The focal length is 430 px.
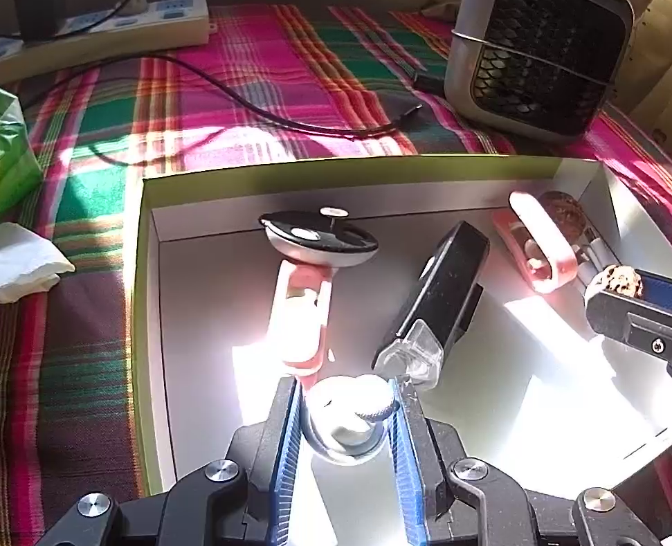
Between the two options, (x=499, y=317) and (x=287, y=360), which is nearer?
(x=287, y=360)

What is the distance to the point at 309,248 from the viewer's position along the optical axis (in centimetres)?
14.5

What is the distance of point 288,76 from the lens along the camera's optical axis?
284 millimetres

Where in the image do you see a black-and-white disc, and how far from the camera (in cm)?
[318,241], 14.7 cm

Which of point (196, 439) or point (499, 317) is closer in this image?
point (196, 439)

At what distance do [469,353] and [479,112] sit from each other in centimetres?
17.7

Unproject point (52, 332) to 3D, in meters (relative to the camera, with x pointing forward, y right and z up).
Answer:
(0.139, -0.110, -0.023)

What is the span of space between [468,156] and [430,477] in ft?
0.486

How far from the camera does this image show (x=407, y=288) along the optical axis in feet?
0.569

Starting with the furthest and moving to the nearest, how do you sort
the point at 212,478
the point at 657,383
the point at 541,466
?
the point at 657,383, the point at 541,466, the point at 212,478

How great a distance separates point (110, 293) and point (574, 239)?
214 millimetres

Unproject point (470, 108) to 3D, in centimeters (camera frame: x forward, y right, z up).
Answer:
(26.0, 9.0, 11.0)

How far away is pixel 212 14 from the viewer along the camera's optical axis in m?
0.364

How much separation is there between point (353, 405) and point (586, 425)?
4.35 inches

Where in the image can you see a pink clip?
(302, 315)

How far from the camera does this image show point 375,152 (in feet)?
0.756

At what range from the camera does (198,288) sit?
6.25 inches

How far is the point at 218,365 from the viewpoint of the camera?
14.1 centimetres

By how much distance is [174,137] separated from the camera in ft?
0.713

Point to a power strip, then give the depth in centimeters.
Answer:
[93, 34], 26.6 centimeters
